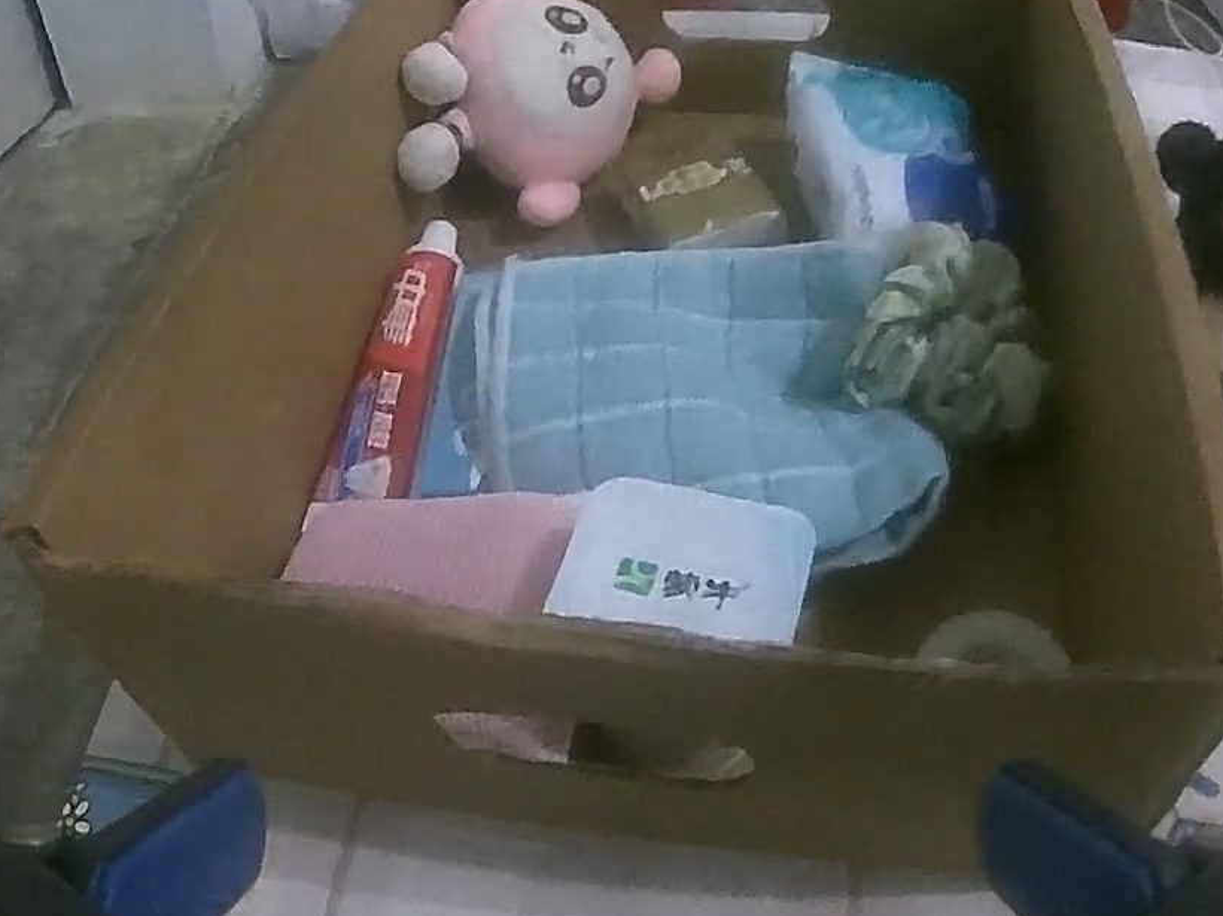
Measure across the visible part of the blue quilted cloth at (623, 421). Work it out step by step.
Real size: about 15.4 cm
Edges: (427, 434), (870, 407)
Apparent size = sqrt((870 - 427)^2 + (434 - 407)^2) = 444 px
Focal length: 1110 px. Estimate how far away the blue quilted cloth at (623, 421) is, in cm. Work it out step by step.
Distance from the camera = focal length * real size / apparent size = 1110 * 15.4 / 444 = 38.5 cm
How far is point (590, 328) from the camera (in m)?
0.385
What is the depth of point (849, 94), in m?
0.444
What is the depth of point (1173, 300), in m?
0.263
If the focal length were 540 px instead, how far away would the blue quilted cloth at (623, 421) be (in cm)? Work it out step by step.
Distance from the camera = focal length * real size / apparent size = 540 * 15.4 / 444 = 18.7 cm
